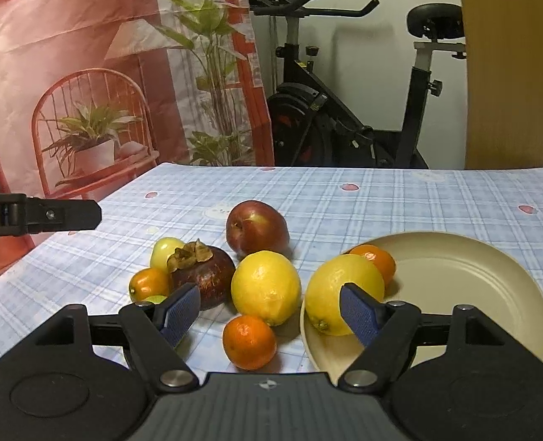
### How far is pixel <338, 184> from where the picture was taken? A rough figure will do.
46 centimeters.

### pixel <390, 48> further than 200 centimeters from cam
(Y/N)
N.

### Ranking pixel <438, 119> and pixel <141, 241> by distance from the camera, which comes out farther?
Pixel <438, 119>.

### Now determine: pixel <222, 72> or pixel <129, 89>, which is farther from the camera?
Pixel <222, 72>.

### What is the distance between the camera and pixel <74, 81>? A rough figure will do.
73 centimeters.

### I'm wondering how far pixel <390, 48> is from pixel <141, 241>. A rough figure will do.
120 centimeters.

